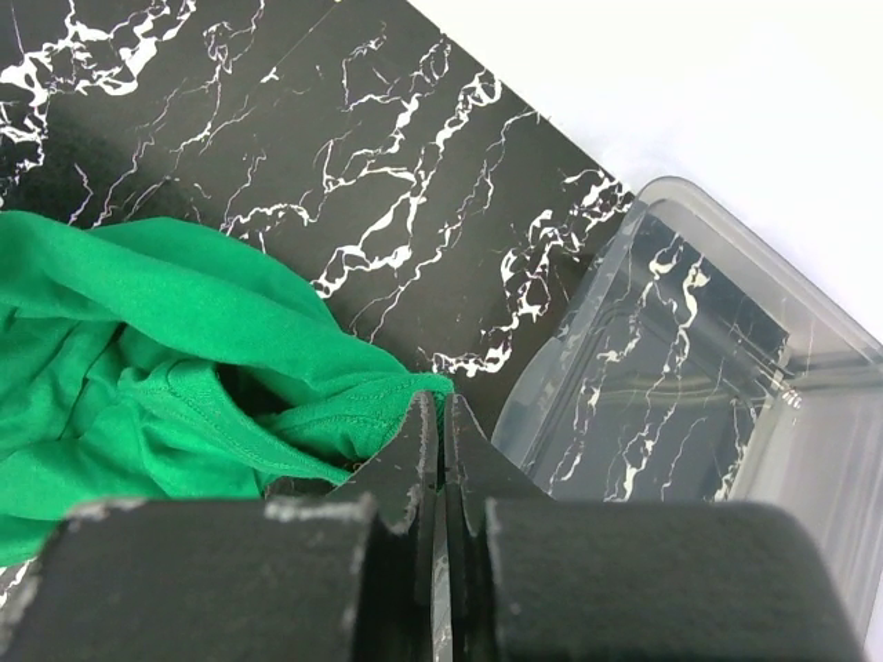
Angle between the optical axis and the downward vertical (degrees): 21
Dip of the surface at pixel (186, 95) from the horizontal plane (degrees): 0
